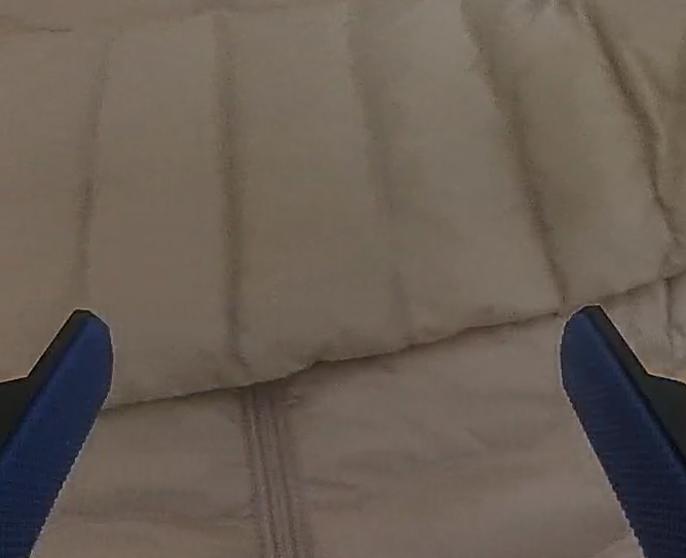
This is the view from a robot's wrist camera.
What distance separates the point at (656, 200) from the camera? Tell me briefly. It's roughly 19.2 centimetres from the lens.
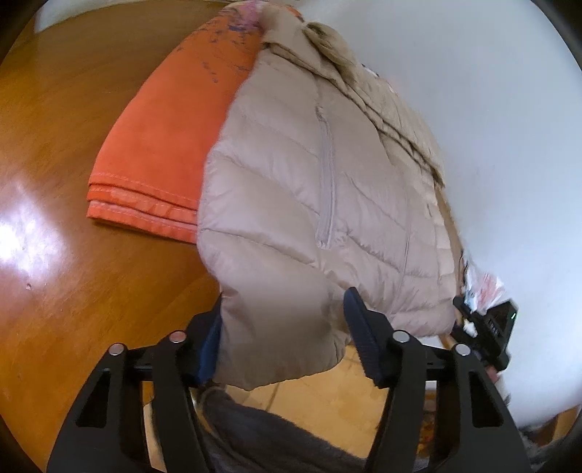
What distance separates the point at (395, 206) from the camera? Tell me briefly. It's roughly 21.6 centimetres from the lens.
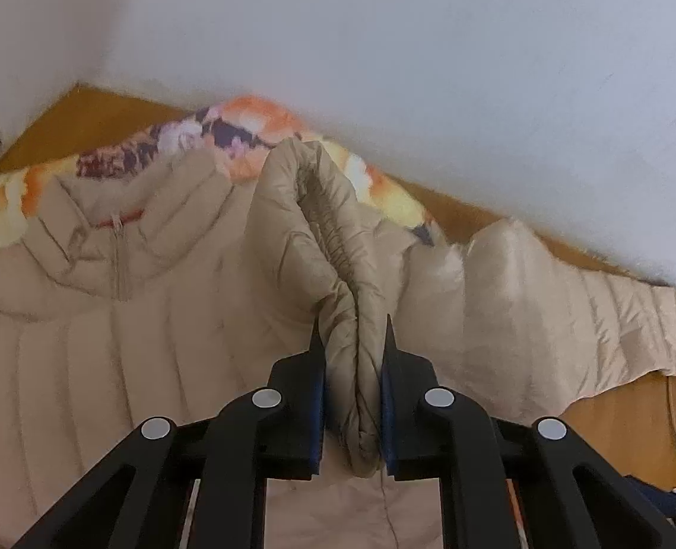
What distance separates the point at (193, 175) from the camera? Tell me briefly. It's roughly 26.1 centimetres from the lens.
